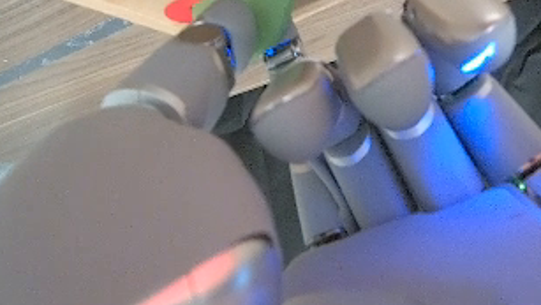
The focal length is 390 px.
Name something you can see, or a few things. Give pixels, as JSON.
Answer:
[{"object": "green coin", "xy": [256, 4]}]

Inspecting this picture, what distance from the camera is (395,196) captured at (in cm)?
9.7

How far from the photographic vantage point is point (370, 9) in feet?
1.256

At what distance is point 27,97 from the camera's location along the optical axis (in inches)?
17.98

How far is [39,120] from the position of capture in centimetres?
52.7

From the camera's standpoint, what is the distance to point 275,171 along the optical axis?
1.894 feet
